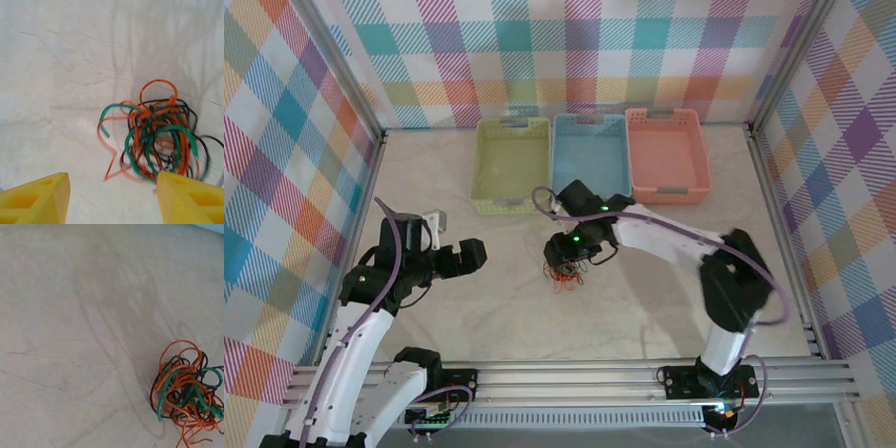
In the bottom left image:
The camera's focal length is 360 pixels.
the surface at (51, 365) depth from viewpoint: 291 millimeters.
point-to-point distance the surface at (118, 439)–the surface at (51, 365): 87 millimeters.
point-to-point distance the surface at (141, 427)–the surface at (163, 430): 25 millimeters.
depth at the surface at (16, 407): 267 millimeters.
